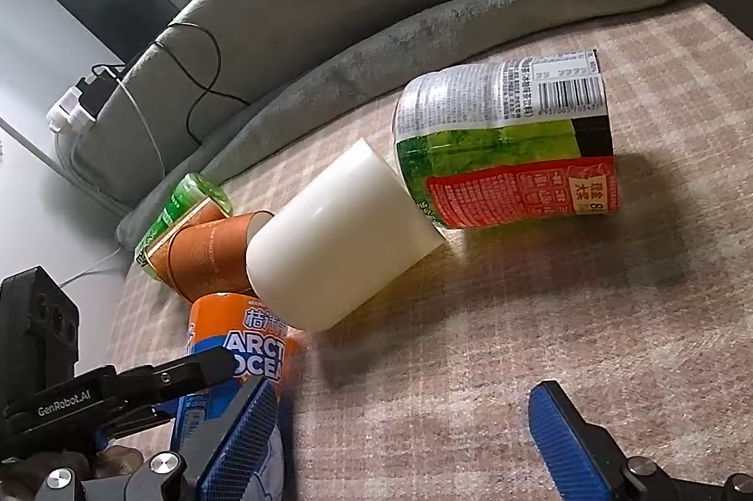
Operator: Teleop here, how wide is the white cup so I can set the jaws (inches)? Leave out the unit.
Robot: 2.6
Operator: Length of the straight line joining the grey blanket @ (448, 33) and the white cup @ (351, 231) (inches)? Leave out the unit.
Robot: 8.8
